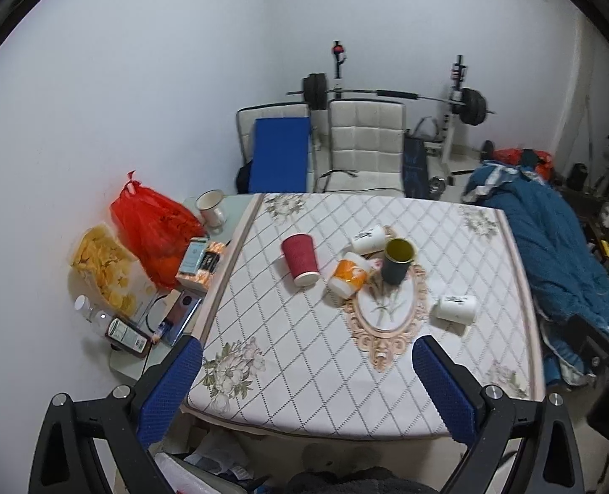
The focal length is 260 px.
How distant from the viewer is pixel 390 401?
1.445 ft

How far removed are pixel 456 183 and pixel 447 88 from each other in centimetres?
90.1

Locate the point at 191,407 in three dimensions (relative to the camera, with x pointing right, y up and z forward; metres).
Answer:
(-0.262, -0.367, 0.469)

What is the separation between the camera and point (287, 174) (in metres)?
1.273

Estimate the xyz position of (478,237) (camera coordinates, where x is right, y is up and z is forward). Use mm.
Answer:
(543, 36, 677)

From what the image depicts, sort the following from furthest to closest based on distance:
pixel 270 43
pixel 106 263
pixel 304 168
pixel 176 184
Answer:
pixel 270 43, pixel 304 168, pixel 176 184, pixel 106 263

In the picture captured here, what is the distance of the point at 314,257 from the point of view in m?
0.630

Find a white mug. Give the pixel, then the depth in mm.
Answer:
[210, 206], 774 mm

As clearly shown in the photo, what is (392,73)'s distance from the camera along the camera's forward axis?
1779 mm

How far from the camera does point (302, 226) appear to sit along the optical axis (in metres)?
0.775

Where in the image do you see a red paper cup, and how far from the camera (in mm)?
(301, 259), 614 mm

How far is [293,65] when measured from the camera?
6.032 ft

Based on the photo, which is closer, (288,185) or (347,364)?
(347,364)

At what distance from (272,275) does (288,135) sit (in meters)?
0.872

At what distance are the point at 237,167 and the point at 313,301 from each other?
1053 millimetres

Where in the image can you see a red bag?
(153,224)

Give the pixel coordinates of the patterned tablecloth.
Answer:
(304, 354)

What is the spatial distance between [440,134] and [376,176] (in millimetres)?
1313

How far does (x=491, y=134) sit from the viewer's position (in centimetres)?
196.1

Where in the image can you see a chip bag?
(106, 270)

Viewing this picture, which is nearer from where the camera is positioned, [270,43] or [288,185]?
[288,185]

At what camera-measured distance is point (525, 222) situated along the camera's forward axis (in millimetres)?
1156

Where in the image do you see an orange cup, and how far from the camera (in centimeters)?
(348,278), 57.0 centimeters
